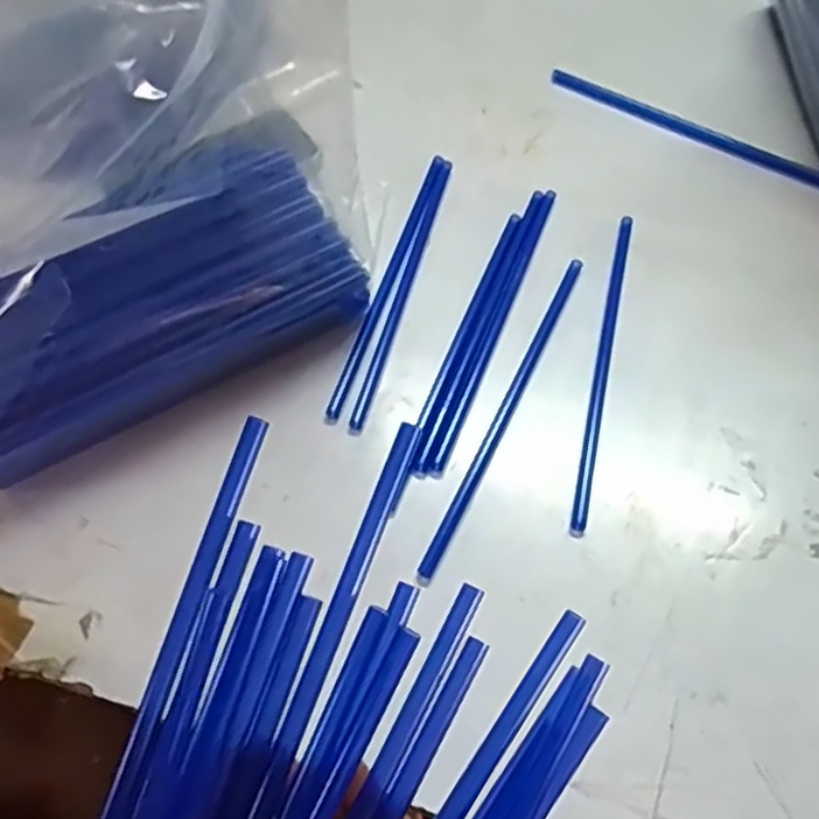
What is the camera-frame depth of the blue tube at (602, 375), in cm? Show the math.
Edges: (626, 216), (575, 537)
Real size across the line of sight ≈ 20.5 cm
Apparent size = √((626 - 575)² + (537 - 216)²) = 325 px
Focal length ≈ 770 px
Distance from the camera = focal length · real size / apparent size = 770 · 20.5 / 325 = 48.6 cm
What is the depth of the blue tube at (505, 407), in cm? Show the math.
Edges: (581, 261), (421, 584)
Real size across the line of sight ≈ 22.0 cm
Apparent size = √((581 - 421)² + (584 - 261)²) = 360 px
Distance from the camera = focal length · real size / apparent size = 770 · 22.0 / 360 = 47.1 cm
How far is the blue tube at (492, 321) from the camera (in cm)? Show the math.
Edges: (540, 194), (422, 475)
Real size across the line of sight ≈ 20.0 cm
Apparent size = √((540 - 422)² + (475 - 194)²) = 305 px
Distance from the camera = focal length · real size / apparent size = 770 · 20.0 / 305 = 50.5 cm
